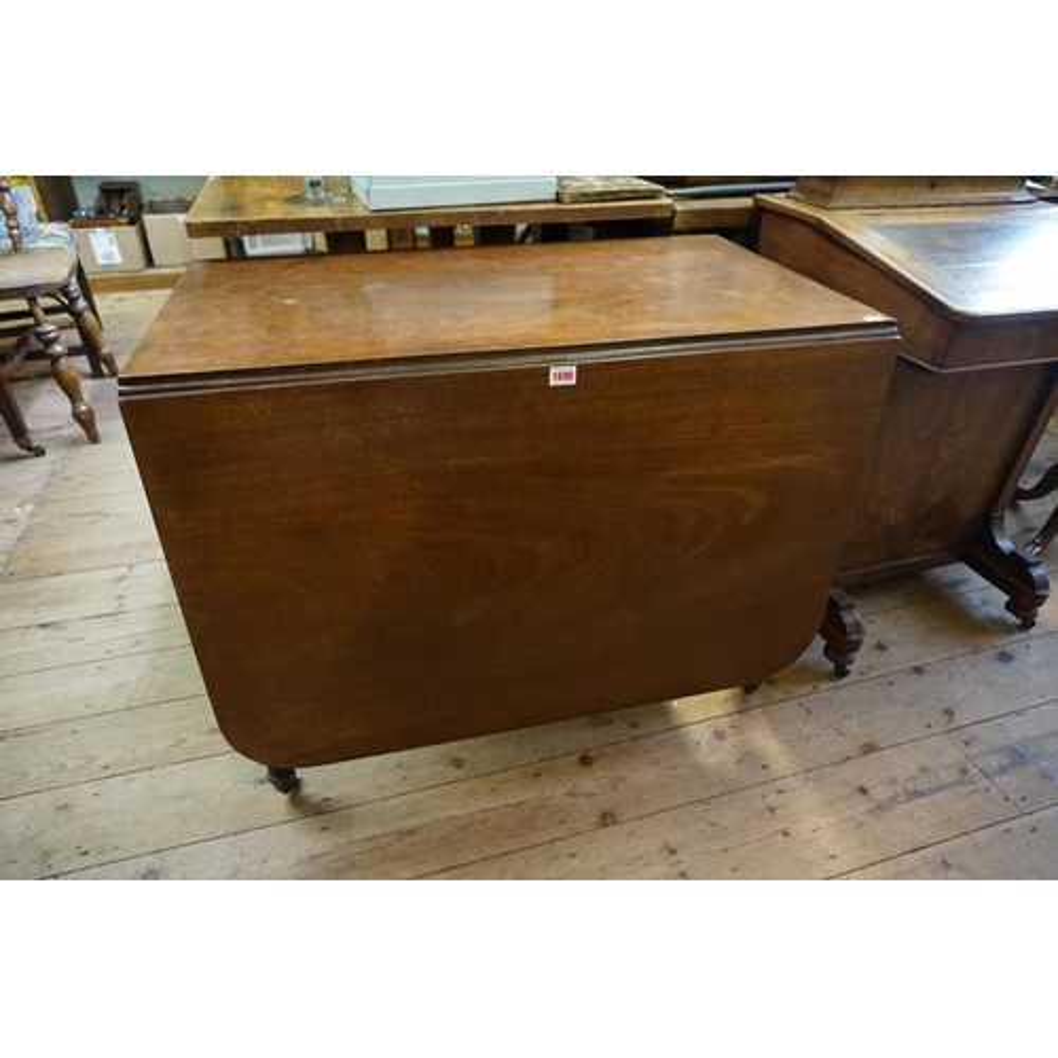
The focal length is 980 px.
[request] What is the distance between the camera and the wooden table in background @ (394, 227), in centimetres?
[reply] around 179.1 cm
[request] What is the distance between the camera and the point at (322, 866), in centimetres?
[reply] around 171.4 cm
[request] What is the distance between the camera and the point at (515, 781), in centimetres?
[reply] around 186.1 cm
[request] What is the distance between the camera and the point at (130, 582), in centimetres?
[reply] around 230.7 cm
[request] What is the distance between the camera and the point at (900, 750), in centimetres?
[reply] around 193.0 cm
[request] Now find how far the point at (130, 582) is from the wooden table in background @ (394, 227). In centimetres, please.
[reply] around 109.8 cm
